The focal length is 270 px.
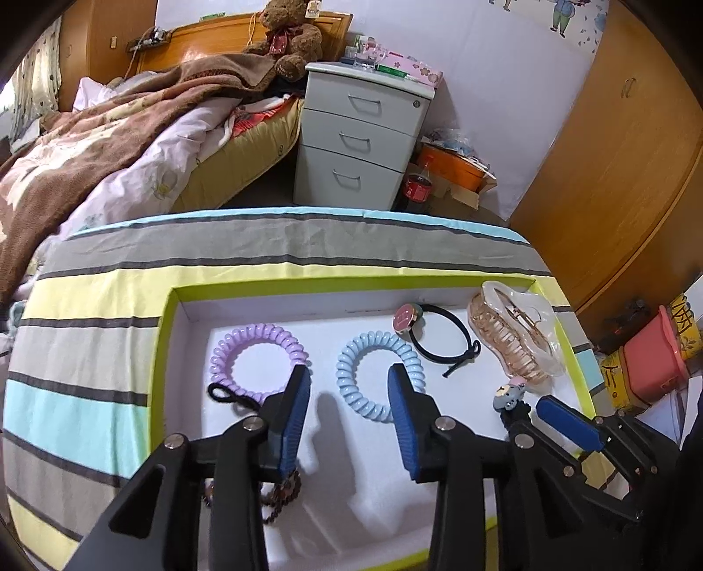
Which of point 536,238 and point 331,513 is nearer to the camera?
point 331,513

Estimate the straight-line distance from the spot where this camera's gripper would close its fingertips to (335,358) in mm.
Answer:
25

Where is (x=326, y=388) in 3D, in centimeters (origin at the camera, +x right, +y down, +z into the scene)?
(-1.2, 4.8, 14.3)

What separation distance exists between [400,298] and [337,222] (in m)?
0.094

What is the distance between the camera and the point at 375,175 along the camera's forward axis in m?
0.853

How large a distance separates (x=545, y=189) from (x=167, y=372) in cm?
132.1

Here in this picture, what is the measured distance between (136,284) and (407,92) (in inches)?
31.95

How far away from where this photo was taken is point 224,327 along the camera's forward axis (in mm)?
150

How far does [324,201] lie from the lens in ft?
3.233

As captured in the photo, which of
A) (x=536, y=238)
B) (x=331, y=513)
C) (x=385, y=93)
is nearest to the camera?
(x=331, y=513)

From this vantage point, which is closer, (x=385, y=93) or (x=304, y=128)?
(x=385, y=93)

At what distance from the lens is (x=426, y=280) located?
0.557 feet

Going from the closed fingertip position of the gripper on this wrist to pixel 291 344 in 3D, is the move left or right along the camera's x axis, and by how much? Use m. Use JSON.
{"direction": "left", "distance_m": 0.031}

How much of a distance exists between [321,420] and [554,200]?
1158 mm

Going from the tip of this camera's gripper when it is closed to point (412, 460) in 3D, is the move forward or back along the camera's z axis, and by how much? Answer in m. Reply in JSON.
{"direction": "back", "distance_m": 0.062}

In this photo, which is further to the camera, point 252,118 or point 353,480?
point 252,118

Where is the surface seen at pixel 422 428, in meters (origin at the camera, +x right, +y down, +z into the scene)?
(0.024, 0.040, 0.076)

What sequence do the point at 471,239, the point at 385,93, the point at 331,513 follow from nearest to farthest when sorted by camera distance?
1. the point at 331,513
2. the point at 471,239
3. the point at 385,93

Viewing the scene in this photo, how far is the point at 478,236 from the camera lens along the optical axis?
0.270 metres

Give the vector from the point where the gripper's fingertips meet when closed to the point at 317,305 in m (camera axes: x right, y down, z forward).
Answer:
(-0.018, -0.033, 0.031)

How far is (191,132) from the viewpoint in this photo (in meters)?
0.413

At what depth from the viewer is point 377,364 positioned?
0.158 m

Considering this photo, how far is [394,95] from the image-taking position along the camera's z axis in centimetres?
61.5

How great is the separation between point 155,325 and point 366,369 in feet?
0.448

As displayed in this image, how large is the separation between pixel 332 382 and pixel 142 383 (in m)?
0.114

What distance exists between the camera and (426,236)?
0.246m

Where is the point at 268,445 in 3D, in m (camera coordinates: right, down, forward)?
(-0.024, 0.043, 0.071)
